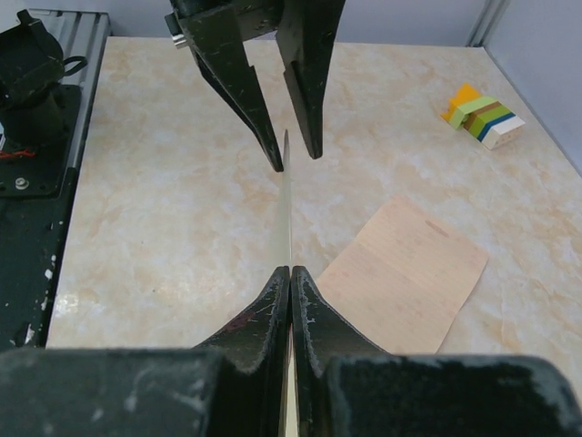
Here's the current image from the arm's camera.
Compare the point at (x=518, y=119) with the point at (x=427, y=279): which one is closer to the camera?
the point at (x=427, y=279)
